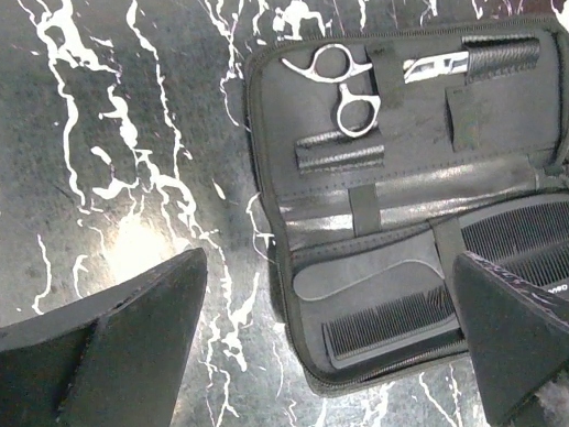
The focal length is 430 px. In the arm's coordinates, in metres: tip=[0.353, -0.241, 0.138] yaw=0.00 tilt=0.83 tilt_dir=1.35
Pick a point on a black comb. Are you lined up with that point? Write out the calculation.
Black comb: pixel (412, 324)
Where the gripper would land, going straight down: (284, 224)
Gap right in the picture ≈ 0.075 m
Gap up in the picture ≈ -0.060 m
Picture right, in the arm's axes = (cos(yaw), sin(yaw)) = (cos(0.00), sin(0.00)) = (1.000, 0.000)
Picture up, in the arm's axes = (-sin(yaw), cos(yaw)) = (0.000, 1.000)
Move = gap right * picture right + gap up * picture up = 0.075 * (1.000, 0.000) + (-0.060) * (0.000, 1.000) = (0.075, -0.060) m
Goal = tip + move = (0.353, -0.241) + (0.075, -0.060) = (0.428, -0.301) m
Length of the move = sqrt(0.075^2 + (-0.060)^2) = 0.096 m
Lined up (within 0.02 m)? 0.096 >= 0.02, so no
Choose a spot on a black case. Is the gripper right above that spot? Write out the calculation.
Black case: pixel (484, 137)
Where the gripper would land, going straight down: (284, 224)
Gap right in the picture ≈ 0.133 m
Gap up in the picture ≈ 0.058 m
Picture right, in the arm's axes = (cos(yaw), sin(yaw)) = (cos(0.00), sin(0.00)) = (1.000, 0.000)
Picture up, in the arm's axes = (-sin(yaw), cos(yaw)) = (0.000, 1.000)
Move = gap right * picture right + gap up * picture up = 0.133 * (1.000, 0.000) + 0.058 * (0.000, 1.000) = (0.133, 0.058) m
Goal = tip + move = (0.353, -0.241) + (0.133, 0.058) = (0.486, -0.183) m
Length of the move = sqrt(0.133^2 + 0.058^2) = 0.145 m
Lined up (within 0.02 m)? 0.145 >= 0.02, so no
